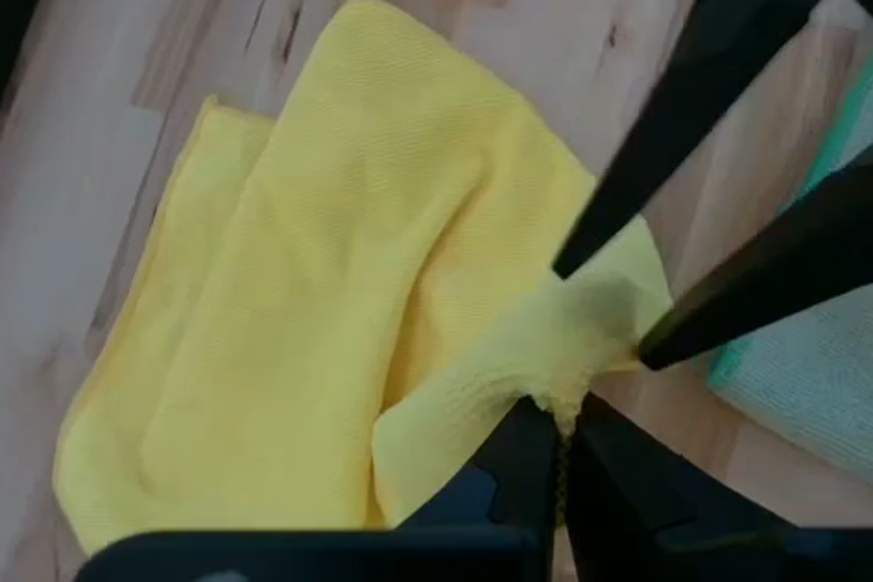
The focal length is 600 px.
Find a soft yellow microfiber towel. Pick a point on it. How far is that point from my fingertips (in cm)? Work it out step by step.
Where the fingertips would meet: pixel (552, 411), depth ≈ 11.0 cm
Soft yellow microfiber towel: pixel (349, 316), depth ≈ 26.6 cm
Ahead = object depth − fingertip depth = 26.6 − 11.0 = 15.6 cm
Right of the fingertips ≈ -7.5 cm
Down from the fingertips ≈ -1.5 cm
Straight-line distance = √(ahead² + right² + down²) = √(15.6² + (-7.5)² + (-1.5)²) = 17.4 cm
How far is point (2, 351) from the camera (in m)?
0.30
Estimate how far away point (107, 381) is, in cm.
27.3
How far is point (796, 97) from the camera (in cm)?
25.8
